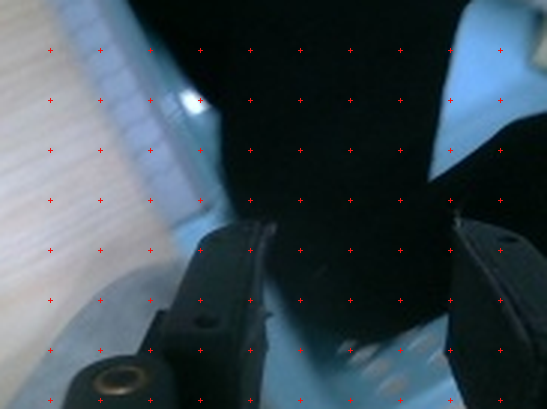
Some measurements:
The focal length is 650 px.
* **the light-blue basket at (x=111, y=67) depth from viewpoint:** 14.4 centimeters.
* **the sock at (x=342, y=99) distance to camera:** 22.4 centimeters.
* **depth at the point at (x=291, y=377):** 14.6 centimeters.
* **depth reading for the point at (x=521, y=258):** 9.0 centimeters.
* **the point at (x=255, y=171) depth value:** 21.2 centimeters.
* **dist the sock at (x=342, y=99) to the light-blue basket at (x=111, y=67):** 9.9 centimeters.
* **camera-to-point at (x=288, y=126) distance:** 21.7 centimeters.
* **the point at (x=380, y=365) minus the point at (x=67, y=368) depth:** -4.0 centimeters.
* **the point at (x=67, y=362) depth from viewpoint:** 21.8 centimeters.
